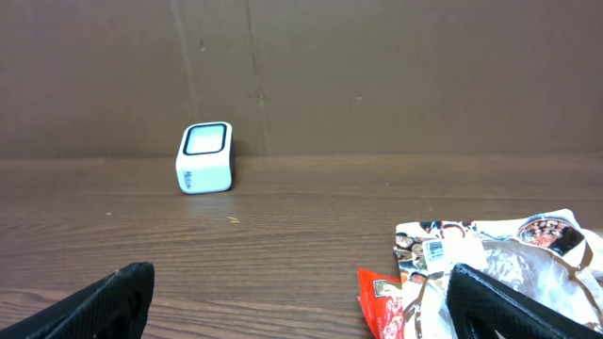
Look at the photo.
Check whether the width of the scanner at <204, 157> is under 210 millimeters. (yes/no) yes
